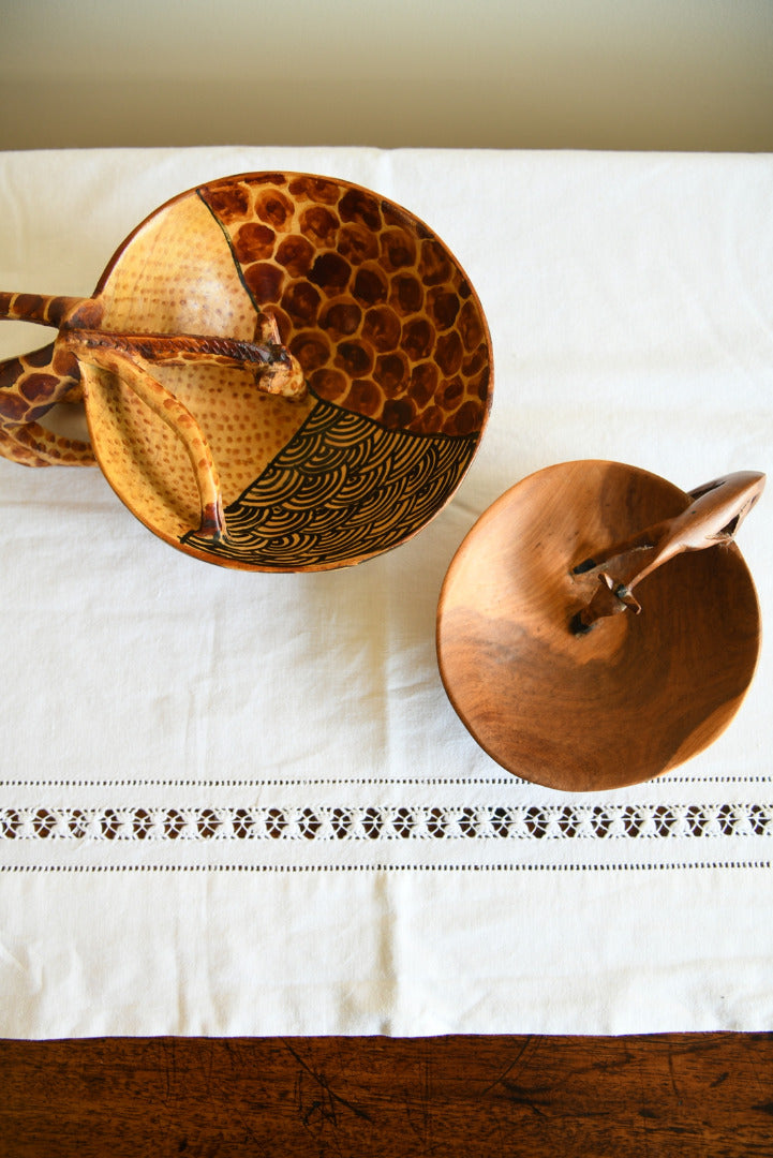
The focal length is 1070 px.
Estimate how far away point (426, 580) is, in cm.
47.6
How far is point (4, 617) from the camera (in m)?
0.470
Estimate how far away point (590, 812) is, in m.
0.466
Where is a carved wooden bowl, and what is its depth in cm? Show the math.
Pixel: (577, 633)
Endpoints: (491, 755), (747, 473)
Apparent size = √((747 − 491)² + (755 − 473)²) = 381 px
Physical size ≈ 16.0 cm
Depth = focal length × physical size / apparent size = 1070 × 16.0 / 381 = 44.9 cm
